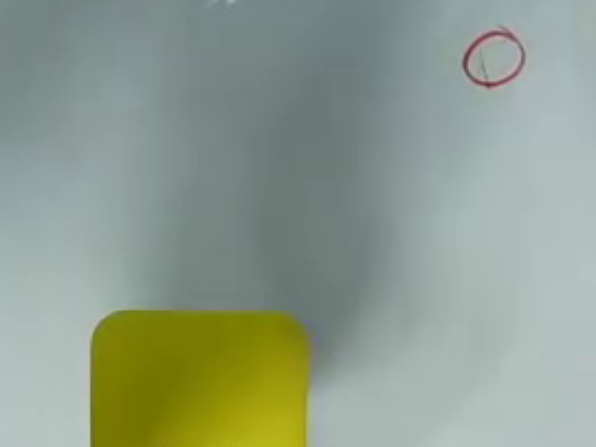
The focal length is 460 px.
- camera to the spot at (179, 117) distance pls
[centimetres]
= 18.9
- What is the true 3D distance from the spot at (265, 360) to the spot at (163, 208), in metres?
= 0.107
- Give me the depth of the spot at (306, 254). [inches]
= 7.2
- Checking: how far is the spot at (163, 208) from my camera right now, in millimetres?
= 181
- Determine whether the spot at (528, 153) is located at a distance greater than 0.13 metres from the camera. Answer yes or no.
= Yes.
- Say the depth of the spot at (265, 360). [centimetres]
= 9.1
